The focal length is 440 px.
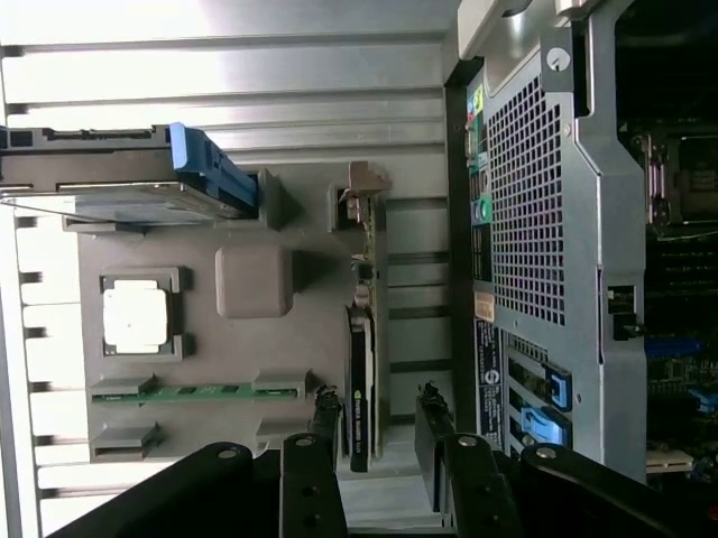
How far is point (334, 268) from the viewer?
1.039ft

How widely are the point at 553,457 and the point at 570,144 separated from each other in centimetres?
12.2

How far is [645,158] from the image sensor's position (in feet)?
1.00

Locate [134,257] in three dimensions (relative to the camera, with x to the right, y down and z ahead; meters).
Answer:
(-0.157, -0.012, 0.308)

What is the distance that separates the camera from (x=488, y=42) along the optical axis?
0.25 m

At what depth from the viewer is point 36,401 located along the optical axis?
31.9 cm

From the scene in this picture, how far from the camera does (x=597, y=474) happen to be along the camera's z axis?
92 mm

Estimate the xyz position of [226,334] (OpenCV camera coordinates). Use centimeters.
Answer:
(-9.4, 4.3, 31.5)

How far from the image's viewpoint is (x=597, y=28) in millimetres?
166

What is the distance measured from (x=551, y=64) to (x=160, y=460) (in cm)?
34.3

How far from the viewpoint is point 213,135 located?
315mm

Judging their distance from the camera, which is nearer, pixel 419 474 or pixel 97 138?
pixel 97 138

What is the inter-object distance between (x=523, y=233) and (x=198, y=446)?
26.4 cm

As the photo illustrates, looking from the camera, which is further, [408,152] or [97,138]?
[408,152]

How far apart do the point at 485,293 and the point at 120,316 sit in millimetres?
242

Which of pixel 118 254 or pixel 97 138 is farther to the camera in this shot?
pixel 118 254

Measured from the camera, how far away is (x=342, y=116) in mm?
316

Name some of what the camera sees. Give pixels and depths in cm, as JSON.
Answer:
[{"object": "gpu", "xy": [361, 381], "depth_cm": 24.4}, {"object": "tray", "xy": [252, 280], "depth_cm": 17.4}]
